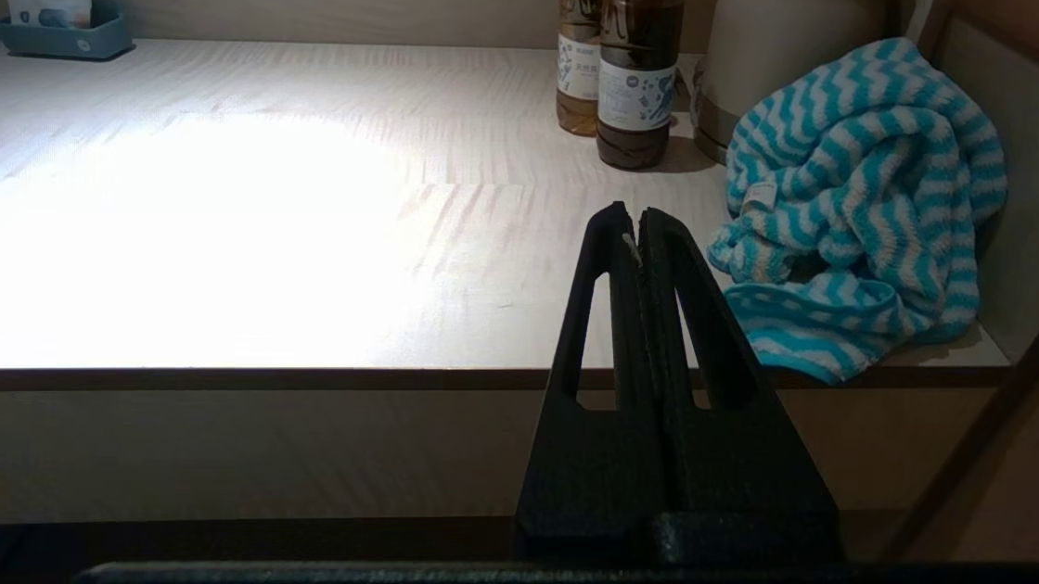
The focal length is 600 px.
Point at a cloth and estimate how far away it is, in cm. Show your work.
Position in the image: (865, 154)
Endpoints: (726, 271), (1002, 151)
Span in the image = √((1002 − 726)² + (271 − 151)²) = 301 px
Physical span ≈ 17.9 cm
Distance from the camera = focal length × physical span ÷ span in the image = 600 × 17.9 ÷ 301 = 35.7 cm
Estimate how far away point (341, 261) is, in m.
0.41
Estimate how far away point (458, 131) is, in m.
0.57
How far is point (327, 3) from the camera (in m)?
0.71
